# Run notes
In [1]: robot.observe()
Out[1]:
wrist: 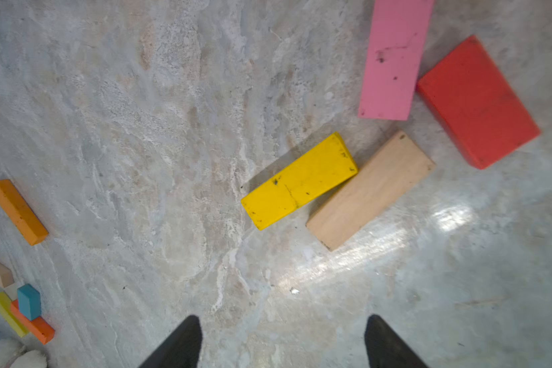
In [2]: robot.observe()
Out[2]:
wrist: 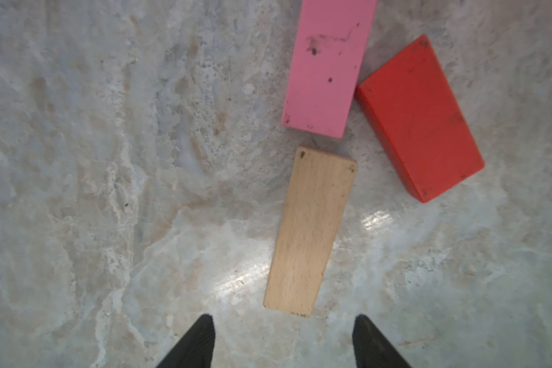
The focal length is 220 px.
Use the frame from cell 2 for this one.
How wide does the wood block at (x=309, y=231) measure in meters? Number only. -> 0.030
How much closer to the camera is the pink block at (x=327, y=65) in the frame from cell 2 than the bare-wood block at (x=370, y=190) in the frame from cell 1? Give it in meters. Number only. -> 0.058
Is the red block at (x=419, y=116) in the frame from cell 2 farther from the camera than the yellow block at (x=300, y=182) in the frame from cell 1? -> No
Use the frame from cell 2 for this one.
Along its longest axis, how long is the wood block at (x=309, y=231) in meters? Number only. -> 0.092
